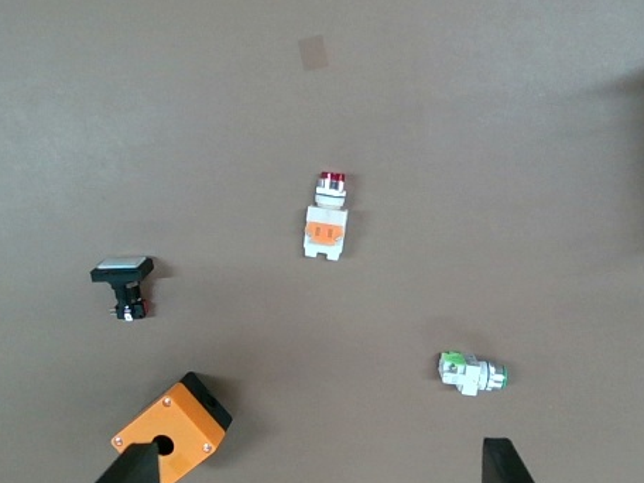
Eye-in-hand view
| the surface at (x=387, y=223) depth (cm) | 54 |
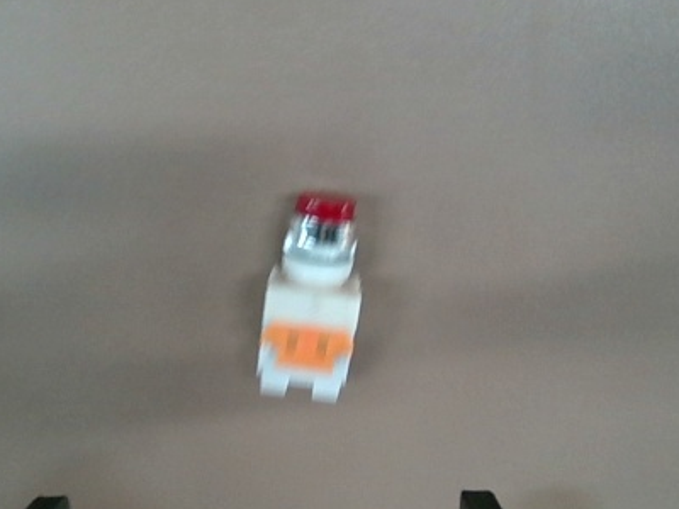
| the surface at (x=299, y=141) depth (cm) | 26 |
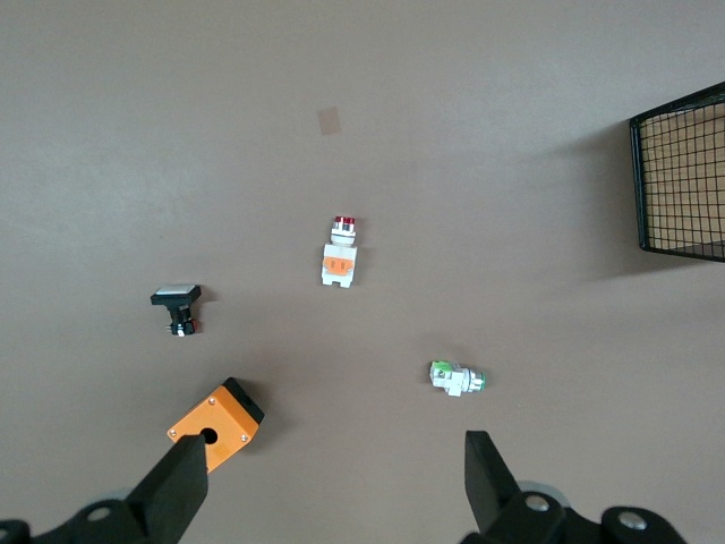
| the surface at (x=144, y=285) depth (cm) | 56 |
